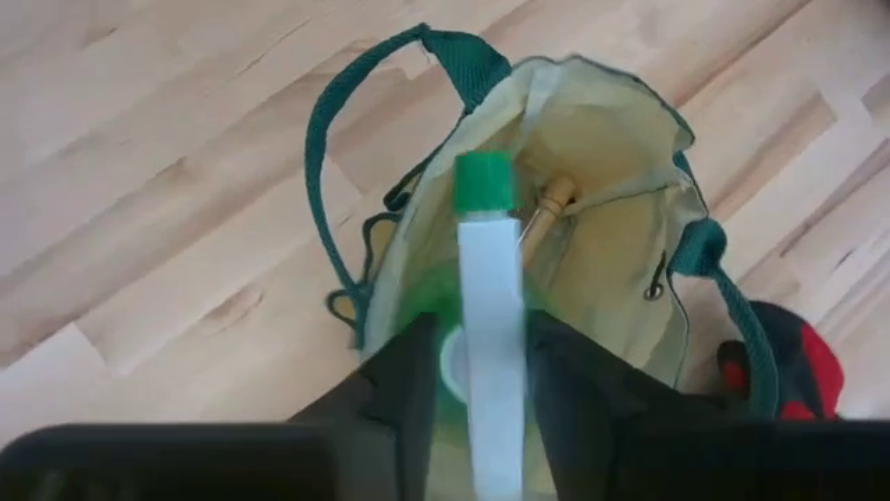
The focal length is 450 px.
Q: Measuring the pale wooden handle's sideways offset from the gripper along the camera's right-to-left axis, is it negative or positive?
A: negative
Q: If the gripper traveled in a straight line from the camera to each object, which trip would be longer, the green cap seen at (483,167) or the pale wooden handle?
A: the pale wooden handle
Q: If the camera's view of one object were obstructed by the other after lining them up, which would be doing the obstructing, the pale wooden handle or the green cap seen at (483,167)?
A: the green cap
Q: If x were measured leftward from the right edge, which of the bag seen at (626,220) and the image centre would have the higher x, the object or the centre?
A: the centre
